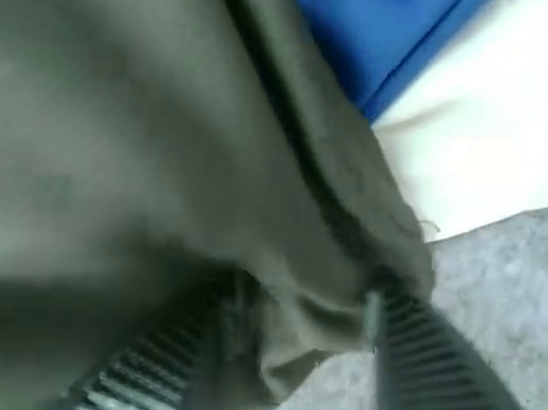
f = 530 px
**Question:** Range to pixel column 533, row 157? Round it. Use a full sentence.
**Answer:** Relative to the camera, pixel column 533, row 157 sits at a depth of 5 inches.

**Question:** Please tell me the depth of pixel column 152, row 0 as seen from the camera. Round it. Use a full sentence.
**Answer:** The distance from the camera to pixel column 152, row 0 is 4 inches.

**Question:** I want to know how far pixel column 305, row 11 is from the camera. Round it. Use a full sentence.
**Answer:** Pixel column 305, row 11 lies at roughly 4 inches from the camera.

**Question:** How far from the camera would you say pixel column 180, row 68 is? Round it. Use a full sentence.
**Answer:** The distance from the camera to pixel column 180, row 68 comes out to 4 inches.

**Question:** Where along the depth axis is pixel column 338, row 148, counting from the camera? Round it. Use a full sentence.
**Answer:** Measured from the camera, pixel column 338, row 148 is 4 inches away.

